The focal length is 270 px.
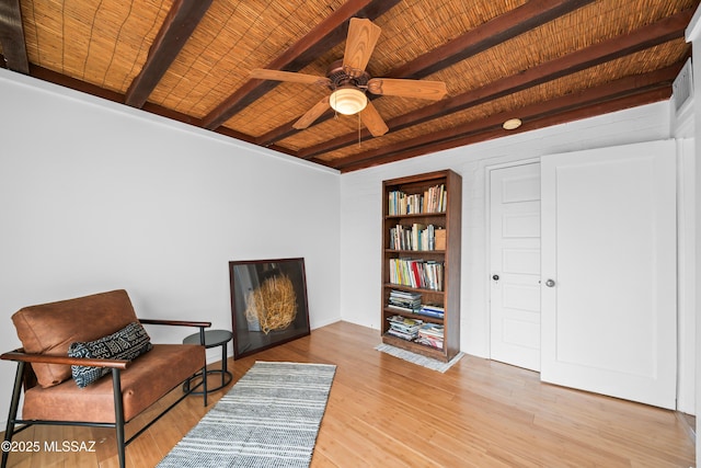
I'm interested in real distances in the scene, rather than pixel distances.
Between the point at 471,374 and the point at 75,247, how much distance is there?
11.6 ft

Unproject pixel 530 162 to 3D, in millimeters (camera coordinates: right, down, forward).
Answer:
(1789, -707, 2697)

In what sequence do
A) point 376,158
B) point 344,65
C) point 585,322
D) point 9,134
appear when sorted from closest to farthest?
point 344,65
point 9,134
point 585,322
point 376,158

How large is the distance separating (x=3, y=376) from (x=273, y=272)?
7.02 feet

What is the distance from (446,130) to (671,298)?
7.54 feet

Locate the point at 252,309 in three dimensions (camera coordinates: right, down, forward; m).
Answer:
(-1.14, 0.88, 3.15)

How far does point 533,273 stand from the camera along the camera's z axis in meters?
2.67

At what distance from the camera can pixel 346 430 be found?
6.07 feet

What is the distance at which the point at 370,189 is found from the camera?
4039 mm

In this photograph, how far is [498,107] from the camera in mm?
2512

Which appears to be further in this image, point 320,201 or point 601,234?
point 320,201

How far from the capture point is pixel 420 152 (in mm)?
3494

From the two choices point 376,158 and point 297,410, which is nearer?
point 297,410

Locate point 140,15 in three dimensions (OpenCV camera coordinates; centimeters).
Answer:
(-116, -121, 150)

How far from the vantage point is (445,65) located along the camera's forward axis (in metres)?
1.77

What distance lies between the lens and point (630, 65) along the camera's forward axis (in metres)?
1.88

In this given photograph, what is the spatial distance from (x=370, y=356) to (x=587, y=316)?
2.02 meters

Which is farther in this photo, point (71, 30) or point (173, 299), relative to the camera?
point (173, 299)

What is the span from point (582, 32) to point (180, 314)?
375cm

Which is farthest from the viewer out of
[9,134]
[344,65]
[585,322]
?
[585,322]

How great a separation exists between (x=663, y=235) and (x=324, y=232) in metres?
3.45

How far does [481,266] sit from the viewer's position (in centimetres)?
298

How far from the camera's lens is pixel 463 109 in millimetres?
2361
